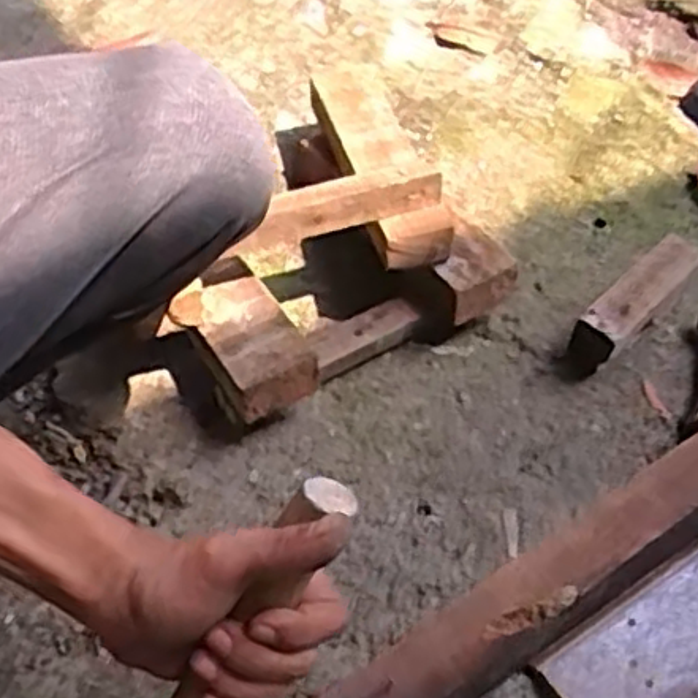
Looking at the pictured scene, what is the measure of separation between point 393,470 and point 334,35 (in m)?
0.49

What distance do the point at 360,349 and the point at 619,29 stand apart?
54.9cm

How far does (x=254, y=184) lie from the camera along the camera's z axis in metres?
0.46

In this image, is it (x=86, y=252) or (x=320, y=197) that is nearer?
(x=86, y=252)

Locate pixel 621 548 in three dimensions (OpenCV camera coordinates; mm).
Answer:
(167, 123, 561)

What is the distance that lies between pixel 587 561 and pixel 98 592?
30.7 cm

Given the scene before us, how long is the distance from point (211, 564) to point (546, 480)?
0.36 metres

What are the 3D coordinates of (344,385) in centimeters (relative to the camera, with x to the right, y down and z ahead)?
(-0.4, 2.9, 70.0)

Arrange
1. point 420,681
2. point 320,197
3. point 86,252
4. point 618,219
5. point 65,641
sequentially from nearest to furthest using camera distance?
point 86,252, point 420,681, point 65,641, point 320,197, point 618,219

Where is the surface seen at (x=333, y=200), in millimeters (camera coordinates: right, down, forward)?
(-12, -104, 647)

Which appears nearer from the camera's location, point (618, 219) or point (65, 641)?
point (65, 641)

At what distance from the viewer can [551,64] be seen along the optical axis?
0.93 meters

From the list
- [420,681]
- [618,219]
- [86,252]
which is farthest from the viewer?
[618,219]

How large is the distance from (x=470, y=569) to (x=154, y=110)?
36.6cm

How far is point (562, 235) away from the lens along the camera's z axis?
799 millimetres

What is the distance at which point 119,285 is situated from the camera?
44.8 cm

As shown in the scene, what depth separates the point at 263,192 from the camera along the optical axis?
0.47 metres

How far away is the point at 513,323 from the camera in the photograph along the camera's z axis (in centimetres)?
74.0

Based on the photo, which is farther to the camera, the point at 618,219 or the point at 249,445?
the point at 618,219

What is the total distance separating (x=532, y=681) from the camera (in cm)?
57.3

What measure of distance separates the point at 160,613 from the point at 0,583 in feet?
0.91

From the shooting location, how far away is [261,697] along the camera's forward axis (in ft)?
1.32

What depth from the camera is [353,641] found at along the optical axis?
1.925 feet
